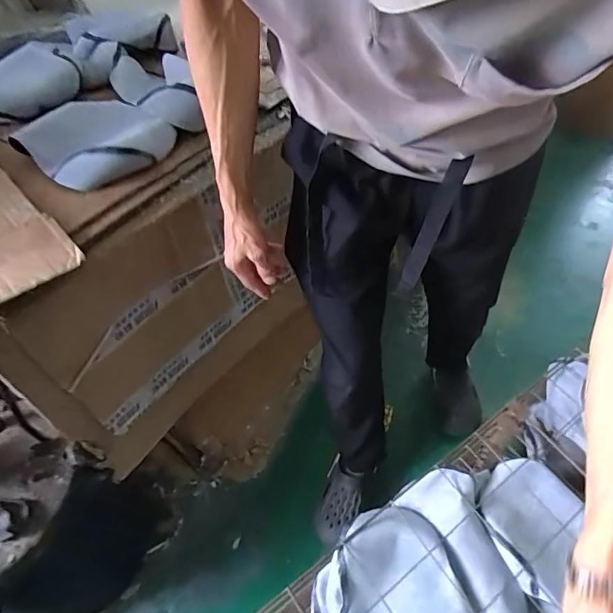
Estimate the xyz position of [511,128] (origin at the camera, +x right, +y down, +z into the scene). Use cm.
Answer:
(21.3, -18.4, 44.9)

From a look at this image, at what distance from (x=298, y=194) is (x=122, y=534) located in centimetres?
90.2

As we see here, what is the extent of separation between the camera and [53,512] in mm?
734

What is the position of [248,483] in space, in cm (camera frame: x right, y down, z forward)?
(-15.0, 46.2, 114.4)

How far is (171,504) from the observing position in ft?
3.721

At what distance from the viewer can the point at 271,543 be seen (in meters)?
1.056

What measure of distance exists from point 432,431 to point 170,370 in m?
0.701

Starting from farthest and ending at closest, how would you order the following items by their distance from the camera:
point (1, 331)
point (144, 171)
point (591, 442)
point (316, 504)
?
point (316, 504)
point (144, 171)
point (1, 331)
point (591, 442)

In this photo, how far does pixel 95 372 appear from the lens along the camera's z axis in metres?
0.707

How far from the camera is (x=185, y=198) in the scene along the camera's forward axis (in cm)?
74.1

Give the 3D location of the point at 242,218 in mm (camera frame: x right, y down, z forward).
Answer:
(-82, -115, 588)

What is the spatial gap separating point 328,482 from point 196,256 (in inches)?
25.31

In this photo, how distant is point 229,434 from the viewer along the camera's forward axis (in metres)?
1.160

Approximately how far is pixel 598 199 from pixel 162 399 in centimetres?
192.6

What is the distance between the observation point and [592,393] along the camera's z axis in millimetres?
349

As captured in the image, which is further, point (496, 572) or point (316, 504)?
point (316, 504)

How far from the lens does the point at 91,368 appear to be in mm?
700

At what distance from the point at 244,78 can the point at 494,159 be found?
305 millimetres

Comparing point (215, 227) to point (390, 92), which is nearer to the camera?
point (390, 92)

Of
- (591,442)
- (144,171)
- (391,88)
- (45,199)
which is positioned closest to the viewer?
(591,442)

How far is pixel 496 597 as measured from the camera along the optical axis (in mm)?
633

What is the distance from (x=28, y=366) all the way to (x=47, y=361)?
33mm
